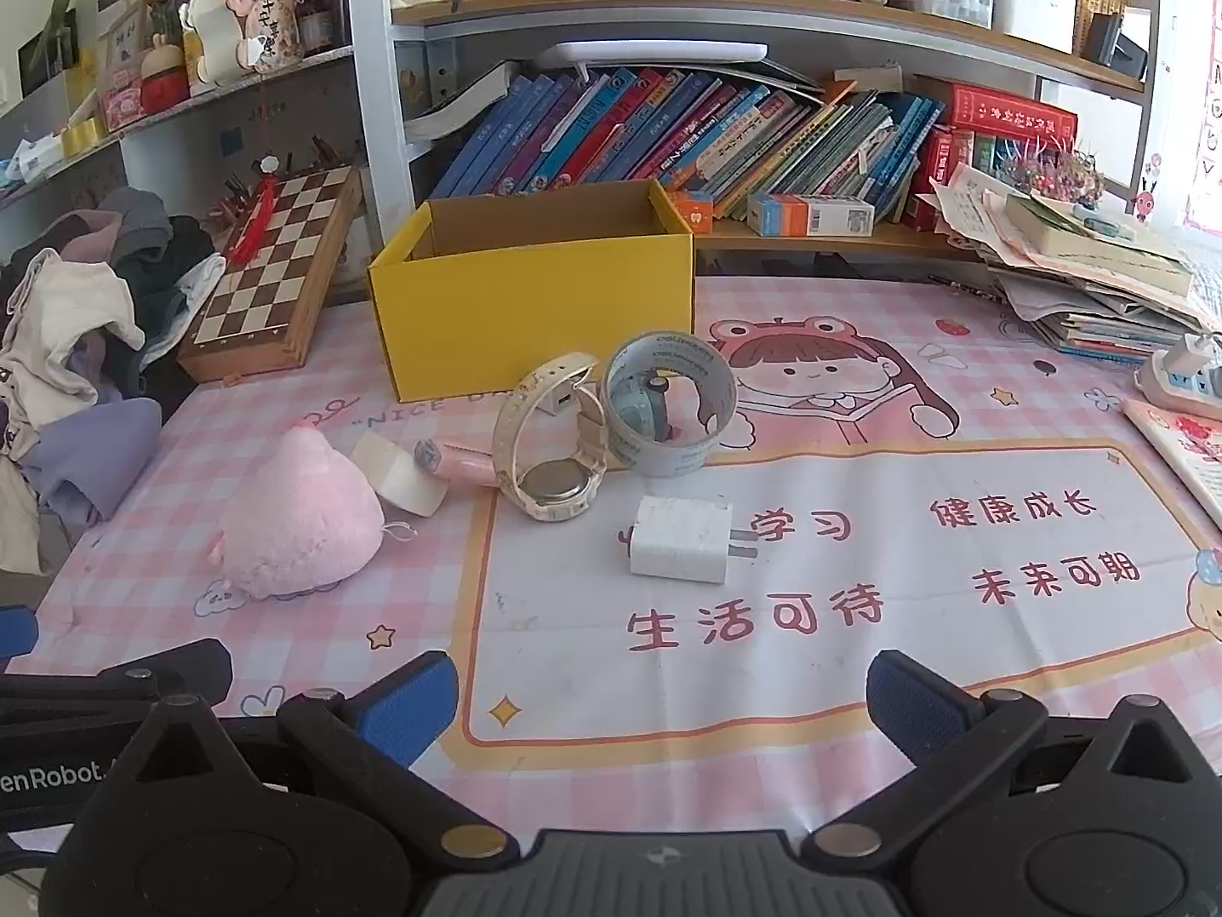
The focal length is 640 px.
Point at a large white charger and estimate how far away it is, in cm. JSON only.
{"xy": [682, 540], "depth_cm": 32.1}
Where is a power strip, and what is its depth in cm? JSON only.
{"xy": [1196, 381], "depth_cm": 45.6}
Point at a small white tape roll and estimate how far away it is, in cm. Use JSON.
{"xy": [401, 472], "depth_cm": 33.7}
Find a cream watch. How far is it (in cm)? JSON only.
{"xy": [550, 450], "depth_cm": 42.2}
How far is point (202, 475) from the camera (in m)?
0.41
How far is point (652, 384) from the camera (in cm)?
40.4
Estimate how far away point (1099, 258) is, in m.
0.50
